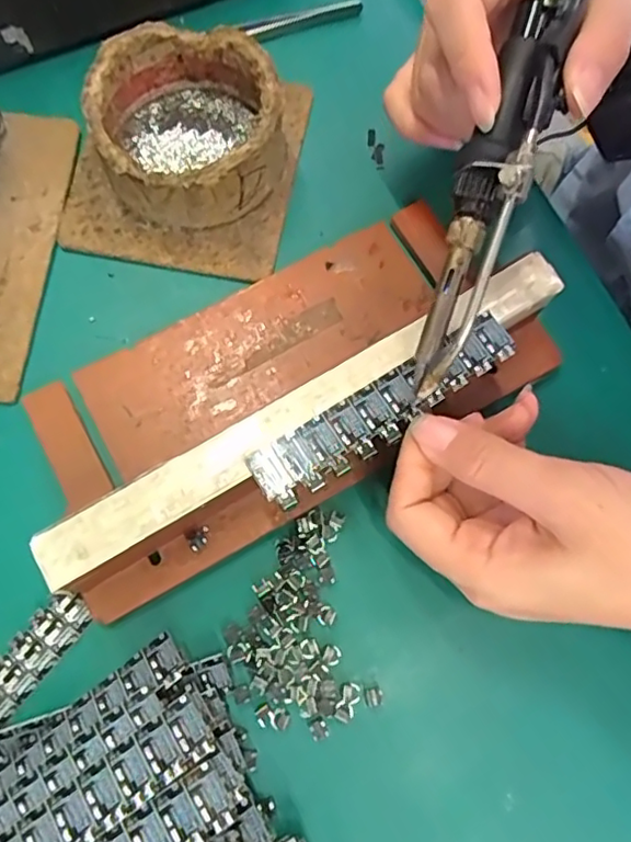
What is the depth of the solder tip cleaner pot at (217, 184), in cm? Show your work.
Edge pixels: (164, 22), (164, 227)
Actual size ≈ 9.2 cm
Apparent size = 227 − 22 = 205 px
Focal length ≈ 640 px
Distance from the camera = focal length × actual size ÷ apparent size = 640 × 9.2 ÷ 205 = 28.7 cm
